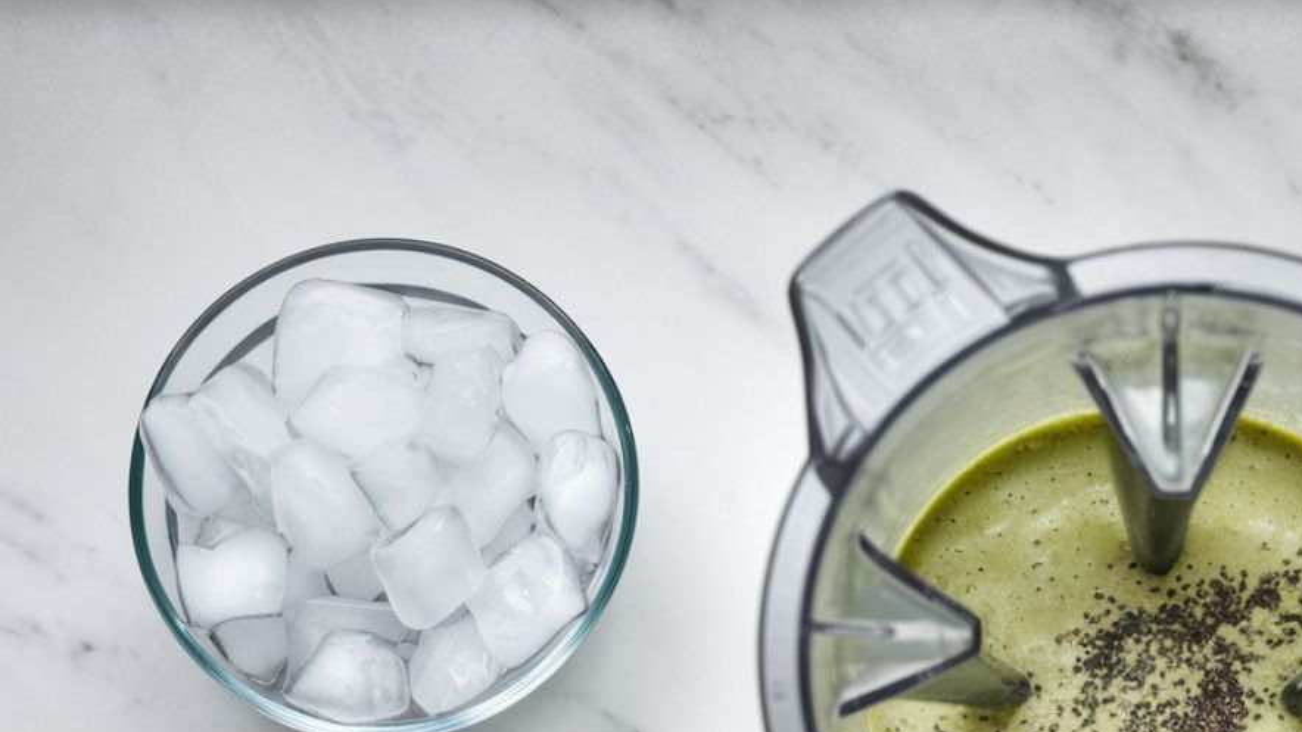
[request] Please estimate how far the ice cube seen at (242, 426) lies from the bowl of ice seen at (380, 489). I need it in centimetres. A rough figure will do. Answer in a sentence.
[reply] In the real scene, the ice cube seen at (242, 426) and the bowl of ice seen at (380, 489) are separated by 4 cm, point to point.
[request] How far apart, point to point, are the point at (427, 494) and the small glass bowl seen at (254, 345) (centimetres)? A rough figure will do. Answer in a sentence.
[reply] The distance separating the point at (427, 494) and the small glass bowl seen at (254, 345) is roughly 6 cm.
[request] Is distance camera to the bowl of ice seen at (380, 489) smaller than 50 cm? Write 1 for yes and 0 for no.
[reply] 0
[request] what depth is the small glass bowl seen at (254, 345) at
I need it in centimetres. A rough figure will do. Answer in a sentence.
[reply] Along the camera's viewing axis, the small glass bowl seen at (254, 345) is 73 cm out.
[request] Range to the point at (427, 494) (centimetres)? A rough figure will do. Answer in a sentence.
[reply] The distance between the lens and the point at (427, 494) is 72 cm.
